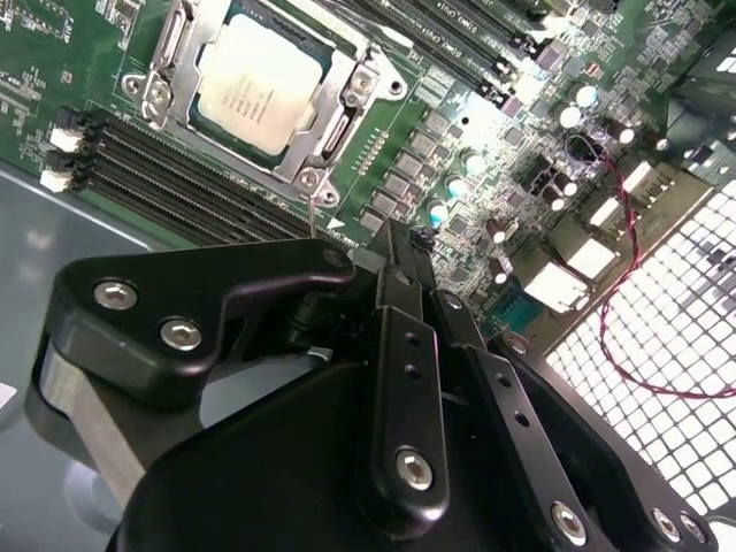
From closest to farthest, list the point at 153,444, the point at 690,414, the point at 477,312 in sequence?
the point at 153,444 → the point at 690,414 → the point at 477,312

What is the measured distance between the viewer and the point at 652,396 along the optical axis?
149 millimetres

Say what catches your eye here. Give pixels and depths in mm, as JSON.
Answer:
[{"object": "cpu cover", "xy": [346, 109], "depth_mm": 189}]

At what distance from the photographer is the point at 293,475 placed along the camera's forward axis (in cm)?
6.3

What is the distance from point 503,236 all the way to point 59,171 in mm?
195

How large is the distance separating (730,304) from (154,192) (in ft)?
0.744

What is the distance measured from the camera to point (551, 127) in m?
0.191

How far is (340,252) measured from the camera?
11.5 cm

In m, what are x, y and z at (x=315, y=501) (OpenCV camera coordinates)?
(-0.007, 0.031, 0.061)

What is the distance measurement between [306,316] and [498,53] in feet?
0.438

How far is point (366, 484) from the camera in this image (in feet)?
0.201

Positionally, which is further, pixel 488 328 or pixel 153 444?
pixel 488 328

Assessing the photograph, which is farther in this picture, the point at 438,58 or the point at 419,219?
the point at 419,219

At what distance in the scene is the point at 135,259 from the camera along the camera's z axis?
79mm

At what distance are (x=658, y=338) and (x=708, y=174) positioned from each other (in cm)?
6.8

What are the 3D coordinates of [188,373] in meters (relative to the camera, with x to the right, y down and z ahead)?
(-0.026, 0.015, 0.067)

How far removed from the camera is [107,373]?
0.221ft

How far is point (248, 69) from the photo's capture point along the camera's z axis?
0.177m
